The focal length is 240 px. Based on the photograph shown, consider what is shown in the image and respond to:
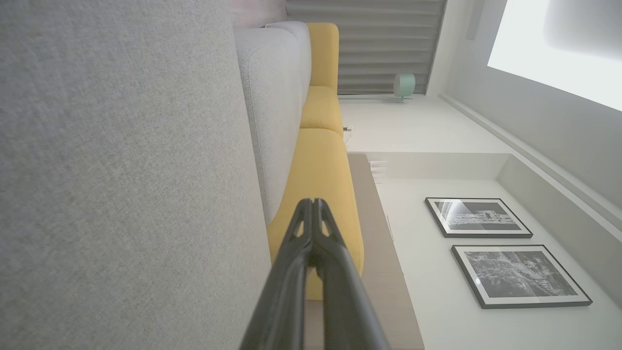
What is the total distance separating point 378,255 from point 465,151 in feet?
4.978

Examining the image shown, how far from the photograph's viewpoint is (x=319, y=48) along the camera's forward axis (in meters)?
2.614

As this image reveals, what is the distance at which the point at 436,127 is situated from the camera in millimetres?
2587

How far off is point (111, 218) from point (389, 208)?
1897mm

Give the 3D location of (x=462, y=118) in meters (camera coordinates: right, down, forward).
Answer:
(1.811, -0.793, 2.794)

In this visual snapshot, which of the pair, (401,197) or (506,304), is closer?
(506,304)

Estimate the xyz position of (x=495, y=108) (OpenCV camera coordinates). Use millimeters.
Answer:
(2046, -854, 2564)

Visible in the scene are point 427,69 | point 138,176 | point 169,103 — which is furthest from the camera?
point 427,69

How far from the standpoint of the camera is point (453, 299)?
1252 mm

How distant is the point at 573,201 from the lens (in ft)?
4.886

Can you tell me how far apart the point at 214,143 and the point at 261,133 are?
381 millimetres

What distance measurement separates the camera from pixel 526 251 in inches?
57.76

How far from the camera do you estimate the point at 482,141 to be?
7.461 feet

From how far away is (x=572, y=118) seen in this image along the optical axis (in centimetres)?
173.9

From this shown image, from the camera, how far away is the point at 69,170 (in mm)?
118

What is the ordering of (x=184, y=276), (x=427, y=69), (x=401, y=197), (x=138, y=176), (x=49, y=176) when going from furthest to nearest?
1. (x=427, y=69)
2. (x=401, y=197)
3. (x=184, y=276)
4. (x=138, y=176)
5. (x=49, y=176)

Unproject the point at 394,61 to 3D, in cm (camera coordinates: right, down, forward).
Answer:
(122.9, -182.8, 345.3)

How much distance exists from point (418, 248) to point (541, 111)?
5.829 feet

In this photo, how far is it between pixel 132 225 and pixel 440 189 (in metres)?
2.309

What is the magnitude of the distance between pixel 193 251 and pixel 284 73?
2.510 ft

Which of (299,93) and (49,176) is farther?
(299,93)

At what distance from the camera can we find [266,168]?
27.31 inches

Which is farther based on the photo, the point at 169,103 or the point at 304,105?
the point at 304,105
